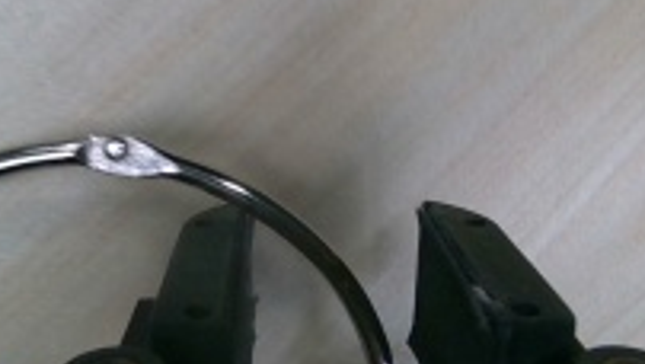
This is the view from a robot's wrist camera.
Input: how far away is the spot at (46,218) from the camera in this shot
Round it.
Output: about 11 cm
Input: farther from camera: the spot at (180,288) or the spot at (614,244)?
Output: the spot at (614,244)
Input: the depth at the spot at (244,336)? Round it.
Output: about 8 cm
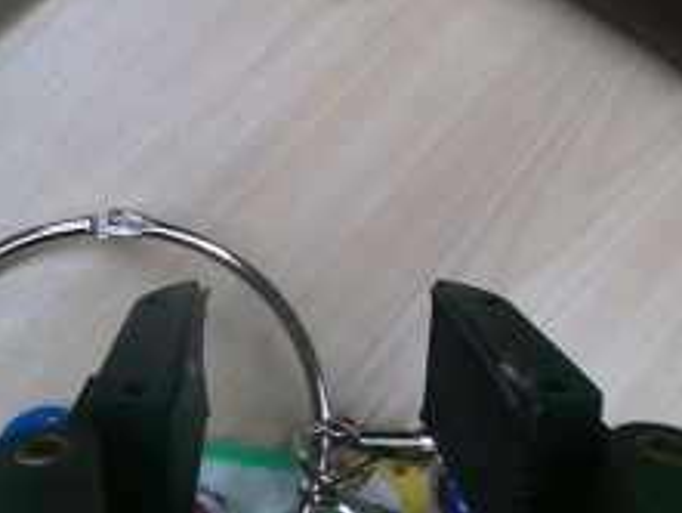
Input: how far away is the spot at (643,146) from the camera in this shot
Round it.
Output: about 20 cm
Input: farther from camera: the spot at (396,285) or the spot at (668,248)?
Output: the spot at (668,248)
Input: the depth at the spot at (581,165)? Round it.
Output: about 19 cm
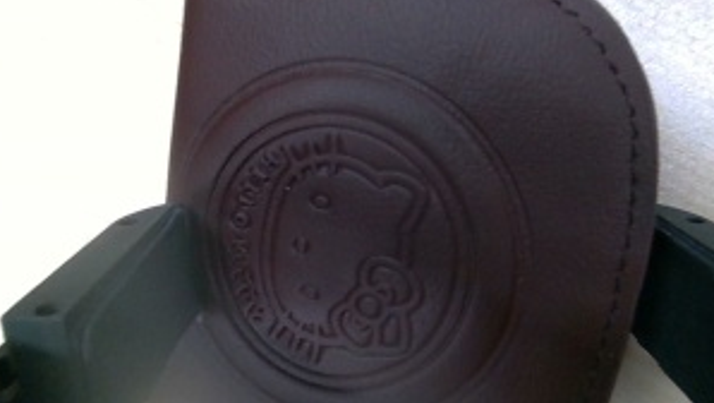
Input: how far away is the round embossed emblem @ (358,267) from the camera in this shot
Round it.
Output: about 9 cm
Input: farther from camera: the spot at (216,178) or the spot at (612,99)?
Output: the spot at (216,178)
Input: the depth at the spot at (631,202)? Round it.
Output: about 7 cm
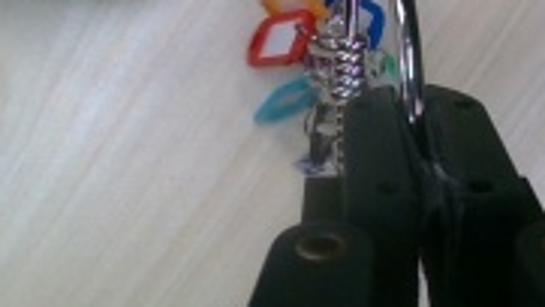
Input: how far away is the spot at (438,55) from the camera in this shot
Round it.
Output: about 26 cm
Input: farther from camera: the spot at (528,248) or the spot at (173,209)?
Output: the spot at (173,209)
Input: the depth at the spot at (206,151)? Round it.
Output: about 27 cm
